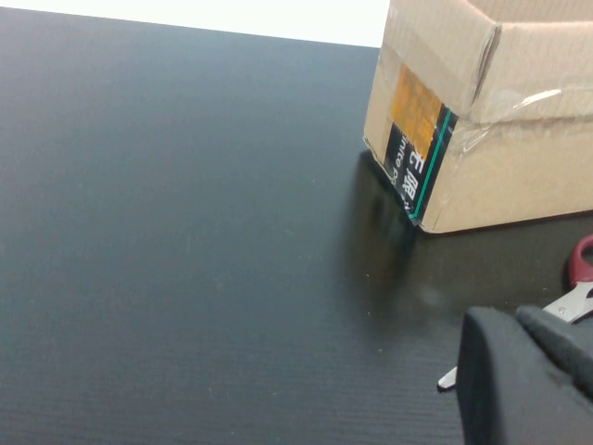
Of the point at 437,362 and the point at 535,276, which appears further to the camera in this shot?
the point at 535,276

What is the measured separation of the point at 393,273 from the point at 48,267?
0.606 ft

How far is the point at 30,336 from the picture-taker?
259 mm

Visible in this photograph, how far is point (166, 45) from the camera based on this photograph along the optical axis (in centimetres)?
51.4

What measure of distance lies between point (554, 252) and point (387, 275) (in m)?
0.113

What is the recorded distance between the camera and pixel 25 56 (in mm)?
467

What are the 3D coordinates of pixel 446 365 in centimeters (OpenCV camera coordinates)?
(7.4, 6.3, 27.4)

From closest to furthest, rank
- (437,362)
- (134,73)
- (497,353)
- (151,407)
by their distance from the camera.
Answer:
(497,353) → (151,407) → (437,362) → (134,73)

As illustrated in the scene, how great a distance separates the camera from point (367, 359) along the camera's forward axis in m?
0.271

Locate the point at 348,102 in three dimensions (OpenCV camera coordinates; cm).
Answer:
(4.7, -11.1, 47.1)

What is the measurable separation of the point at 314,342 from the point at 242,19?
389 millimetres

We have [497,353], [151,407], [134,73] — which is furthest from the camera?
[134,73]

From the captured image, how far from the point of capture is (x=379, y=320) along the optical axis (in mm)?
291

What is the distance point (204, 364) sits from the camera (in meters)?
0.258

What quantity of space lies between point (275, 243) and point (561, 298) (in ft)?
0.529

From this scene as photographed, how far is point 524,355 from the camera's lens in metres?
0.089

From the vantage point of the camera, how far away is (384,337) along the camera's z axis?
0.926 feet

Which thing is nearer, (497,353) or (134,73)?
(497,353)

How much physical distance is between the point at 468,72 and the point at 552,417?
0.235 meters

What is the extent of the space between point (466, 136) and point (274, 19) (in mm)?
321

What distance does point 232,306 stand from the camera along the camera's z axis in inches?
11.26

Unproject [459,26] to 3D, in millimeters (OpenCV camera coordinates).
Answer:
(82, -103, 280)

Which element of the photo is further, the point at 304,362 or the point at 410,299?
the point at 410,299
